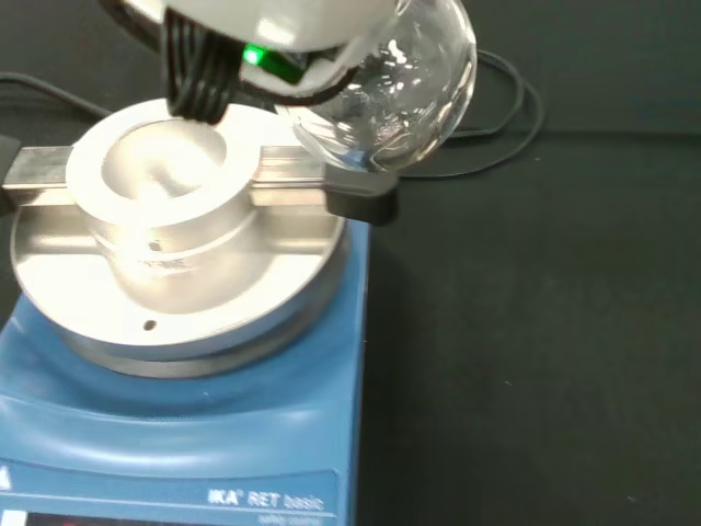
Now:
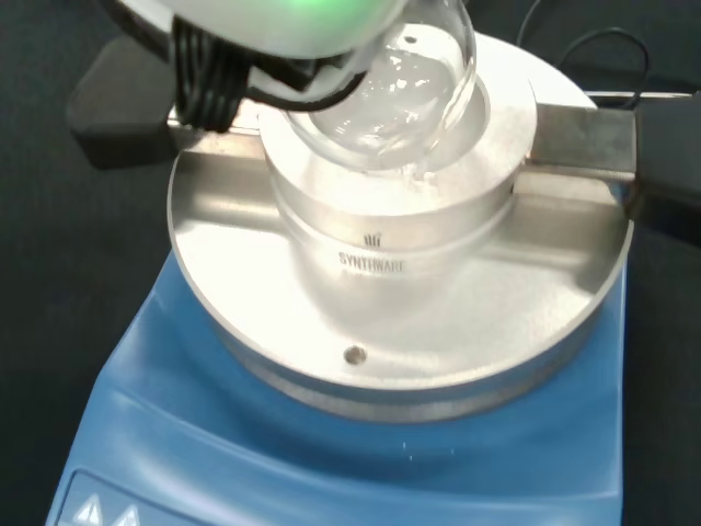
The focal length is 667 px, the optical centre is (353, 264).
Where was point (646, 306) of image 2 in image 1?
[411, 287]
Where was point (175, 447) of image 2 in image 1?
[32, 422]
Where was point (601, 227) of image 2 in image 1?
[320, 221]
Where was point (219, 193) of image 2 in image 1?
[49, 233]
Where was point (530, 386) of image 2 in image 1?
[290, 337]
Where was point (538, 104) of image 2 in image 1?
[262, 146]
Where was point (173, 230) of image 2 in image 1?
[15, 262]
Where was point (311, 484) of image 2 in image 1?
[136, 429]
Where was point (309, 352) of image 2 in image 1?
[118, 329]
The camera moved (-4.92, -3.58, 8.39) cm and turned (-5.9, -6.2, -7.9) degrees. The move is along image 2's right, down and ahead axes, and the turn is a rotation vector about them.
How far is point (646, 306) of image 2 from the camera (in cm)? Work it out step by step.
Match in image 1: (411, 287)
Lens distortion: small
Corrected for the turn = (411, 287) rotated by (5.9, 6.2, 7.9) degrees = (486, 231)
Disparity in x = 486 - 646 = -160 px
Pixels from centre = 486 - 353 = 133 px
Depth = (focal length × move right - pixels from centre × move ahead) / disparity = (667 × (-4.92) - 133 × 8.39) / (-160) = (-3281.64 - 1115.87) / (-160) = -4397.51 / (-160) = 27.5 cm
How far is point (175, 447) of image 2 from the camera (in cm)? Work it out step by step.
Match in image 1: (32, 422)
Lens distortion: small
Corrected for the turn = (32, 422) rotated by (5.9, 6.2, 7.9) degrees = (108, 308)
Disparity in y = 308 - 447 = -139 px
Pixels from centre = 308 - 264 = 44 px
Depth = (focal length × move down - pixels from centre × move ahead) / disparity = (667 × (-3.58) - 44 × 8.39) / (-139) = (-2387.86 - 369.16) / (-139) = -2757.02 / (-139) = 19.8 cm
